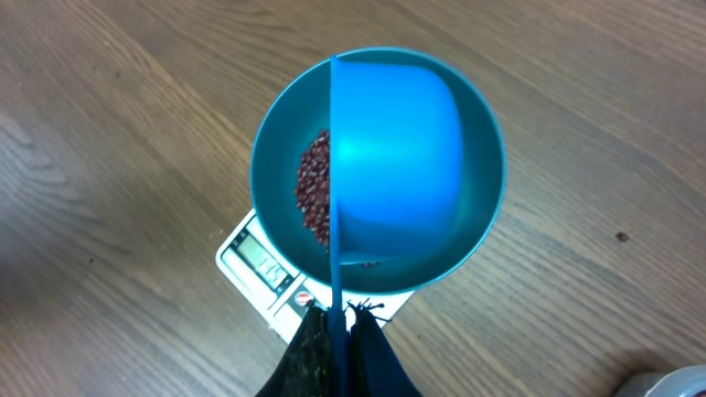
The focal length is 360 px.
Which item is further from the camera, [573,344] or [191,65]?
[191,65]

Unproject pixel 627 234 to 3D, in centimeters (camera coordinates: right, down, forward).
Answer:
(23.1, 3.1, 29.6)

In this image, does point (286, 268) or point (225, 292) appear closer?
point (286, 268)

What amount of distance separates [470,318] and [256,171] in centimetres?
21.2

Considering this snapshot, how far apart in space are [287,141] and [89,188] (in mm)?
255

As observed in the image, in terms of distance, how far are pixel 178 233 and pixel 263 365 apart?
153mm

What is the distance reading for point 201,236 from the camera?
1.153 ft

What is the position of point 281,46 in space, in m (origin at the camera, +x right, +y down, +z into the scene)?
(-0.073, -0.161, 0.381)

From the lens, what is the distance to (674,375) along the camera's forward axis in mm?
219

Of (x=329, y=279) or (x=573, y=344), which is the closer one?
(x=329, y=279)

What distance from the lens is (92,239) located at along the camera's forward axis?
369 millimetres

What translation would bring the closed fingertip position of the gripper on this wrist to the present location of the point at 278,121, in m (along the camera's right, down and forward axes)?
(-0.052, -0.090, 0.169)

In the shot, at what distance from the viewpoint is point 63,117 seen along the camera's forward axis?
405 millimetres

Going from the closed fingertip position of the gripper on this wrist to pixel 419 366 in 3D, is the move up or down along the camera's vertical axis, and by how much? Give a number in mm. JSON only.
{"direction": "down", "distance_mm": 108}

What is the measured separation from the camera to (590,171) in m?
0.310

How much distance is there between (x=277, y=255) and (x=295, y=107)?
0.129m

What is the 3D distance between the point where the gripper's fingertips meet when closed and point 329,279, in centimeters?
14.2

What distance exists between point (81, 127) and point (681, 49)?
60.9cm

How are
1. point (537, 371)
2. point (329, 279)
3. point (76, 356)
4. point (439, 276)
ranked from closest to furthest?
point (439, 276)
point (329, 279)
point (537, 371)
point (76, 356)

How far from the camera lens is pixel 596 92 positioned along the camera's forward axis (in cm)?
32.3

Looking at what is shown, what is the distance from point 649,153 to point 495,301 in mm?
185

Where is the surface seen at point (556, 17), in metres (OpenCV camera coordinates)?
(0.200, -0.175, 0.343)

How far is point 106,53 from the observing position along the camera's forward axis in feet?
1.359

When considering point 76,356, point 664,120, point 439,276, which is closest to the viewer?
point 439,276

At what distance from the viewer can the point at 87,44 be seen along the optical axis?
1.382 ft

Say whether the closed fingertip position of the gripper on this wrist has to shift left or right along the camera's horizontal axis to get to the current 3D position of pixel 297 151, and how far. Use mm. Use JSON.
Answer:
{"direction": "left", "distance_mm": 43}

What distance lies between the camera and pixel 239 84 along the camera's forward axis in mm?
379
